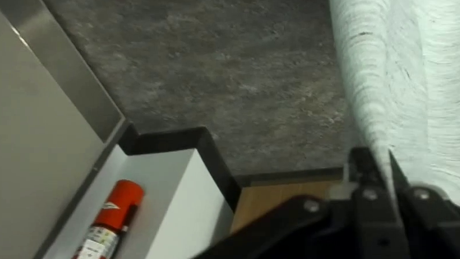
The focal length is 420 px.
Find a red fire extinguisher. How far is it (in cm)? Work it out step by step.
Pixel: (94, 255)
Edges: (86, 235), (116, 253)
Size in the image = sqrt((116 - 86)^2 + (253 - 235)^2) = 35 px
Physical size ≈ 14.4 cm
Depth = focal length * physical size / size in the image = 420 * 14.4 / 35 = 172.8 cm
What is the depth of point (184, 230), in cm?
203.9
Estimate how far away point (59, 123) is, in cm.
195.3
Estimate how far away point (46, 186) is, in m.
1.862
